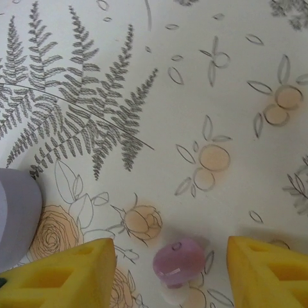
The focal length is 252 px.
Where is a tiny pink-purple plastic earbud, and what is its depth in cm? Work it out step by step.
Location: (179, 262)
Endpoints: (157, 275), (202, 248)
Apparent size = √((202 - 157)² + (275 - 248)²) = 52 px
Actual size ≈ 2.0 cm
Distance from the camera = focal length · actual size / apparent size = 252 · 2.0 / 52 = 9.7 cm
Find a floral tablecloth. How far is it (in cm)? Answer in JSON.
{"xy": [231, 97], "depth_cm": 10.4}
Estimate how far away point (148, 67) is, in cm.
11.9
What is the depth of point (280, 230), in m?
0.095
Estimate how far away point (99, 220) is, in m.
0.126
